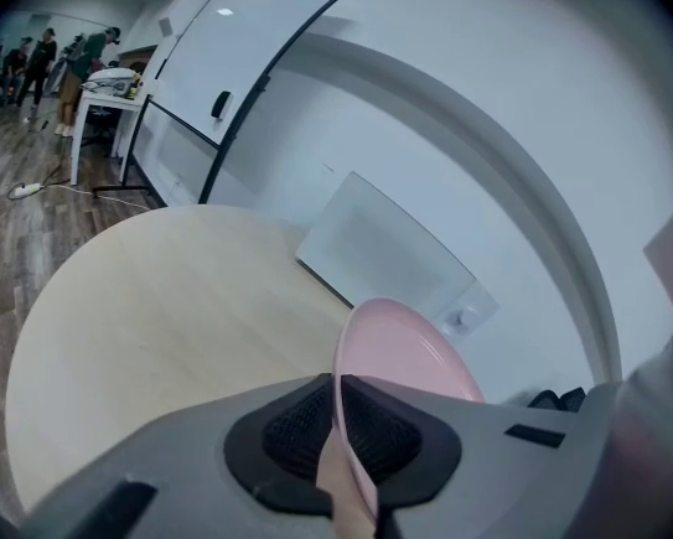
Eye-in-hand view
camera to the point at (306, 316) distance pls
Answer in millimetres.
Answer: 333 millimetres
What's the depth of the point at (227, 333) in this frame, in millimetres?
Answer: 212 millimetres
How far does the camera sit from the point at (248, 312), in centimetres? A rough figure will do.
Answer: 26 centimetres
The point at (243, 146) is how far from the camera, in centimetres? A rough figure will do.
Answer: 89 centimetres
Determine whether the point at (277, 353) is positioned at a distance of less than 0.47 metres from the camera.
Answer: Yes
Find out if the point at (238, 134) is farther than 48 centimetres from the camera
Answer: Yes
